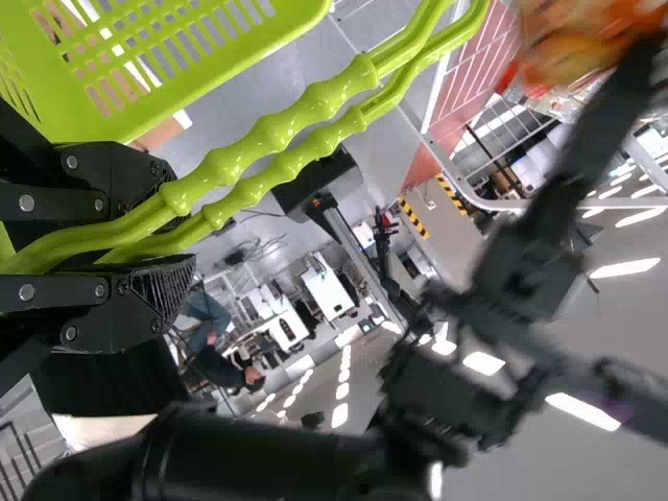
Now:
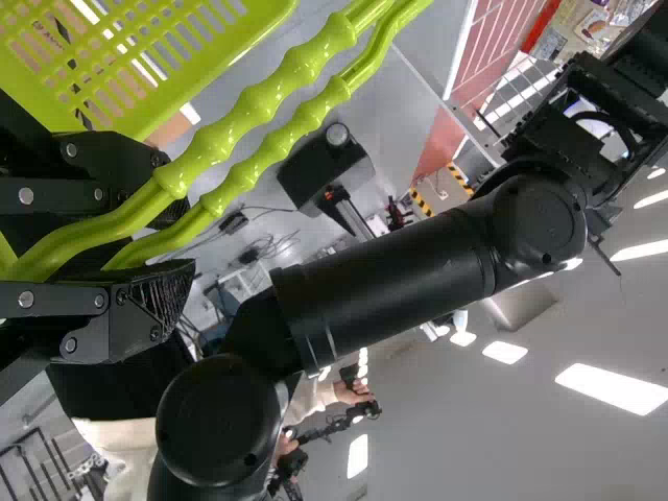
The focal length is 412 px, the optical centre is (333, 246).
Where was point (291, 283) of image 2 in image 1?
moved
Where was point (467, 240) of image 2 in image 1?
moved
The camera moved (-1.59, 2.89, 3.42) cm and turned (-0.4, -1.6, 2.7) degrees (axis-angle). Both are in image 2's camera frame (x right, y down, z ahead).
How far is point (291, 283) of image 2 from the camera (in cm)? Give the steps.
Same point in image 1: it moved, so can't triangulate
Depth ≈ 30.2 cm
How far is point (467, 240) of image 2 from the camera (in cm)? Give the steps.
Same point in image 1: it moved, so can't triangulate
Depth ≈ 30.5 cm
